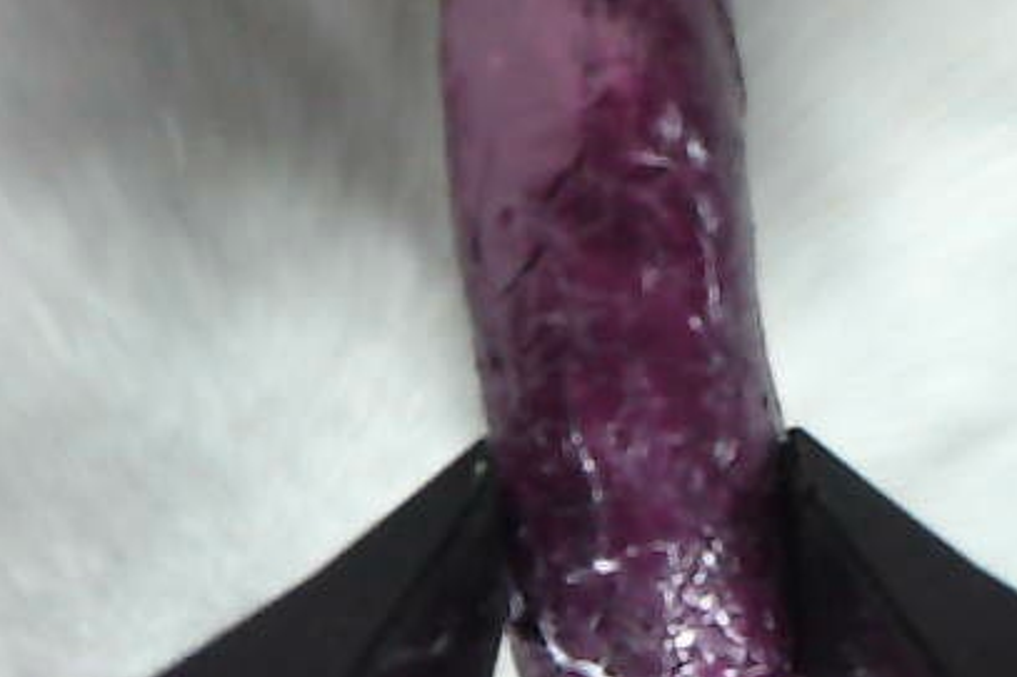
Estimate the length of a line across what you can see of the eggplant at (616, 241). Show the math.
Physical size ≈ 2.8 cm
Edge pixels: (462, 261), (752, 224)
Apparent size = √((752 − 462)² + (261 − 224)²) = 292 px
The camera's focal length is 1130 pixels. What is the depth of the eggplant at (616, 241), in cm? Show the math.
Depth = focal length × physical size / apparent size = 1130 × 2.8 / 292 = 10.8 cm
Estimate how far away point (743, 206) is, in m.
0.109
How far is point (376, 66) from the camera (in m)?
0.164
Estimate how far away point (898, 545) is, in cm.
10.0
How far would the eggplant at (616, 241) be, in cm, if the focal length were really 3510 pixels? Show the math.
Depth = focal length × physical size / apparent size = 3510 × 2.8 / 292 = 33.7 cm
